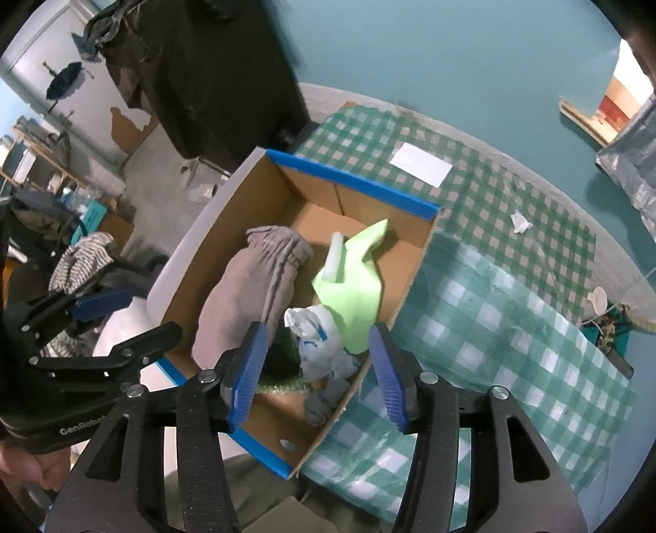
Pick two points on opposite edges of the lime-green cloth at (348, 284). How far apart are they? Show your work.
Actual span ≈ 8.9 cm
Edges: (313, 281), (381, 287)
Span in pixels = √((381 - 313)² + (287 - 281)²) = 68 px
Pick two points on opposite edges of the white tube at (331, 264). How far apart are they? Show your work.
Actual span ≈ 6.7 cm
Edges: (328, 282), (339, 232)
Span in pixels = √((339 - 328)² + (282 - 232)²) = 51 px
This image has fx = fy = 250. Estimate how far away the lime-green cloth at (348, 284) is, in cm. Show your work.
Depth = focal length × actual span / span in pixels = 250 × 8.9 / 68 = 32.7 cm
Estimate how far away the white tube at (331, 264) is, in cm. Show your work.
Depth = focal length × actual span / span in pixels = 250 × 6.7 / 51 = 32.8 cm
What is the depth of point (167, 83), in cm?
54.4
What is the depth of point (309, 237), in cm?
36.7
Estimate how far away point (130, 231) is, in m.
1.510
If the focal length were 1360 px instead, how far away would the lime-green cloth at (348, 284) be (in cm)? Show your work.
Depth = focal length × actual span / span in pixels = 1360 × 8.9 / 68 = 178.0 cm
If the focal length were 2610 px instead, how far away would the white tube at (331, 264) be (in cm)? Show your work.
Depth = focal length × actual span / span in pixels = 2610 × 6.7 / 51 = 342.9 cm
